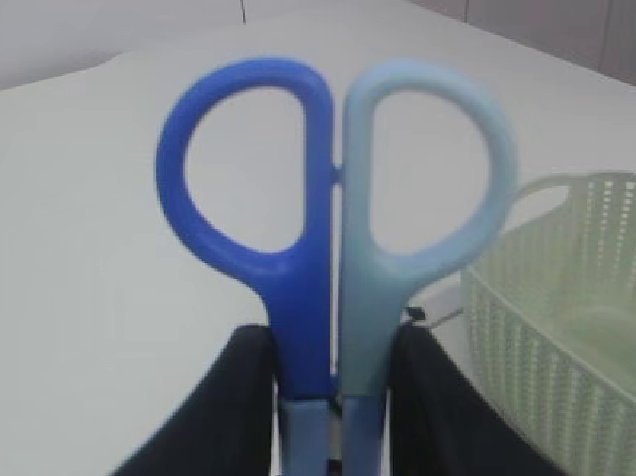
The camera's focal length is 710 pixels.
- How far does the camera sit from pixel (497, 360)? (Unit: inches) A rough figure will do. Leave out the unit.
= 15
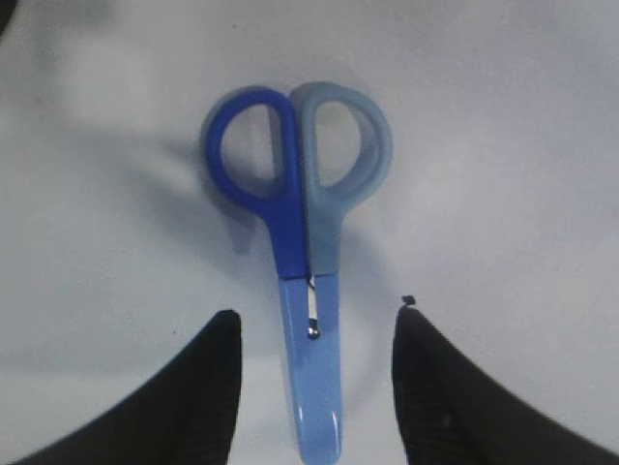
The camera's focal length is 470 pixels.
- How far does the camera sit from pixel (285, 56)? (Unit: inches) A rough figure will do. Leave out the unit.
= 5
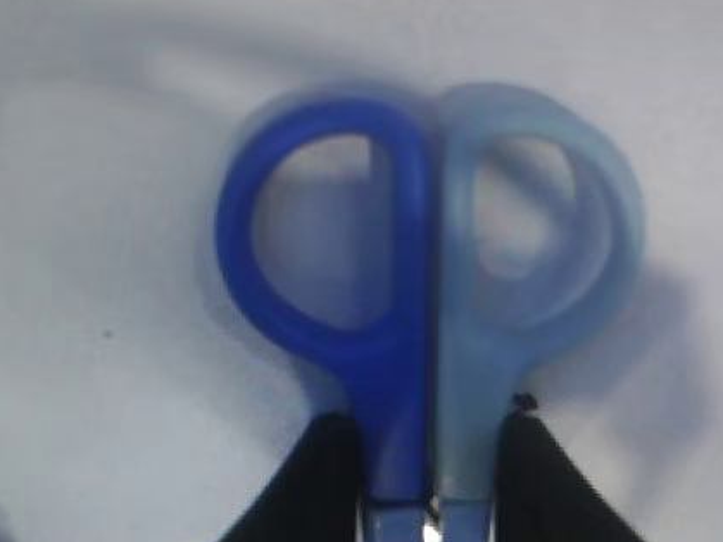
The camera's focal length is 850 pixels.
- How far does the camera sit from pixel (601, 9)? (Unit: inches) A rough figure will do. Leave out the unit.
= 4
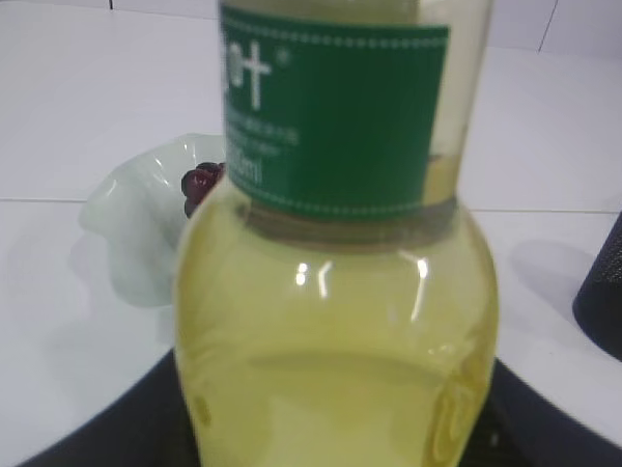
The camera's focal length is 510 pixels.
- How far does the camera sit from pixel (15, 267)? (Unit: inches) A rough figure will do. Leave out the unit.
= 13
